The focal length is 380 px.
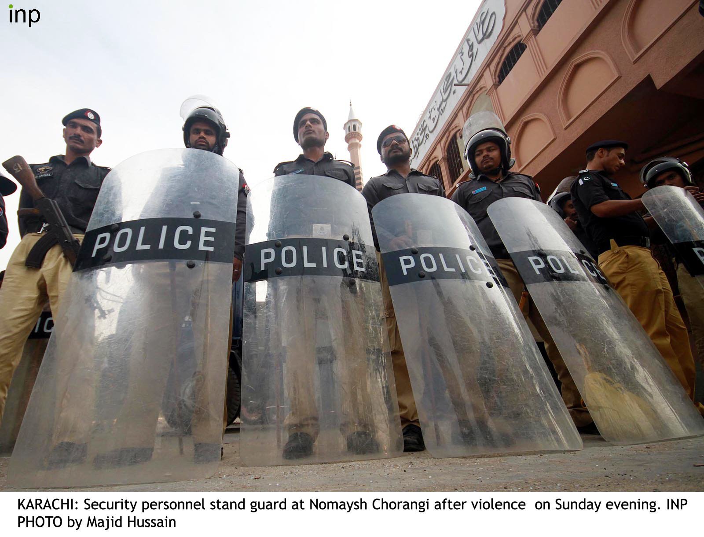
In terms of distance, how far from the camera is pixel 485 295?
149 centimetres

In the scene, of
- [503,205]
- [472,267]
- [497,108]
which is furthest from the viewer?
[497,108]

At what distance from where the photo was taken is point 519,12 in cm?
703

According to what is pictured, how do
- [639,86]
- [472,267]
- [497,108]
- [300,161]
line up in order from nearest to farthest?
[472,267]
[300,161]
[639,86]
[497,108]

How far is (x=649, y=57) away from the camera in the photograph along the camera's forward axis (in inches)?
173

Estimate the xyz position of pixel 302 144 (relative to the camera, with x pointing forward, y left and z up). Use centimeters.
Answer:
(253, 33, 82)

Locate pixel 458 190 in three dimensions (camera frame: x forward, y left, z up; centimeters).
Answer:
(258, -72, 53)

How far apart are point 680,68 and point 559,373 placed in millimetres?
3963

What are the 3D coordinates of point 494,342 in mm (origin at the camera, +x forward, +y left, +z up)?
(1356, -508, -264)

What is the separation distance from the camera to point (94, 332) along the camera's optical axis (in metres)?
1.16

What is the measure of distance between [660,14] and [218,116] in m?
5.32

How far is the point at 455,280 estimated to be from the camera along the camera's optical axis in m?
1.50

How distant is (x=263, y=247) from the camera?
1425 millimetres

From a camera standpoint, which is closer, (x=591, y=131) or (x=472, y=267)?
(x=472, y=267)

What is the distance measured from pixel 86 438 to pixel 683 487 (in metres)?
1.36

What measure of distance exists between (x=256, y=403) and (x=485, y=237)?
168cm

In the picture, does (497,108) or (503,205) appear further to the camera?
(497,108)

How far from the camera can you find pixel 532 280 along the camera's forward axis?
66.0 inches

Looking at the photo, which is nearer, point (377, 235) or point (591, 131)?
point (377, 235)

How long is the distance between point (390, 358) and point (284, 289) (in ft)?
1.47

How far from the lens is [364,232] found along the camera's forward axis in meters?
1.62

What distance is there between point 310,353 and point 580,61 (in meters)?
6.54

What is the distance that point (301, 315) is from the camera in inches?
51.1
